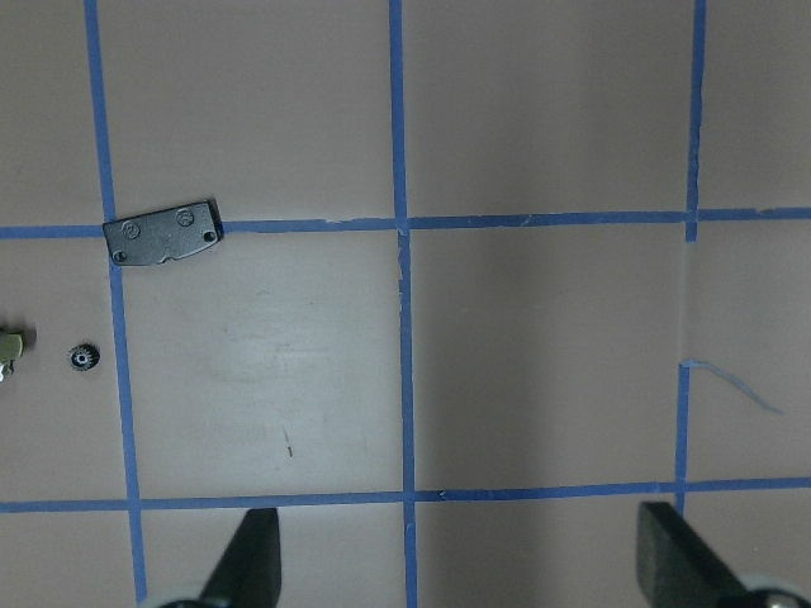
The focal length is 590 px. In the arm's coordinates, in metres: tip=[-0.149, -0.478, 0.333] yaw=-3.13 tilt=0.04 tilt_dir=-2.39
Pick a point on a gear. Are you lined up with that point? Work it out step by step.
Gear: at (85, 355)
Going straight down, the gripper lands at: (416, 338)
Offset right in the image: about -0.277 m
Offset up in the image: about -0.005 m
Image right, in the arm's axes = (cos(yaw), sin(yaw)) = (cos(-3.13), sin(-3.13)) = (-1.000, -0.012)
Image up, in the arm's axes = (-sin(yaw), cos(yaw)) = (0.012, -1.000)
Move = offset right * image right + offset up * image up = -0.277 * (-1.000, -0.012) + (-0.005) * (0.012, -1.000) = (0.277, 0.008) m
New position = tip + move = (-0.149, -0.478) + (0.277, 0.008) = (0.128, -0.470) m
Distance to move = sqrt(0.277^2 + 0.008^2) = 0.277 m
Lined up (within 0.02 m)? 0.277 >= 0.02, so no
